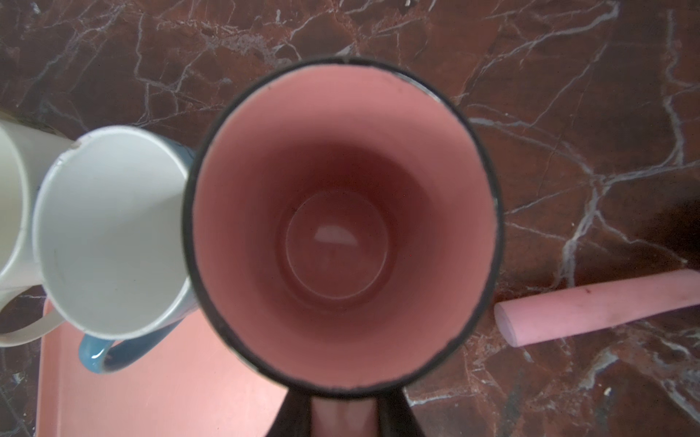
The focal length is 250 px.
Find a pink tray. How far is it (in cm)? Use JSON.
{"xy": [139, 407], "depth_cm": 21.2}
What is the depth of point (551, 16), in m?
0.170
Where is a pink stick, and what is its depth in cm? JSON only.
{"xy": [587, 308], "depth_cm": 14.1}
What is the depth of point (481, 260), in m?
0.068
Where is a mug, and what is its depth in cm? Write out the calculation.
Location: (108, 244)
Opposite edges: (112, 126), (116, 369)
Size in the image = √((116 − 112)² + (369 − 126)²) = 243 px
True size ≈ 12.1 cm
Distance = focal length × true size ÷ size in the image = 250 × 12.1 ÷ 243 = 12.4 cm
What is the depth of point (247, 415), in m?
0.196
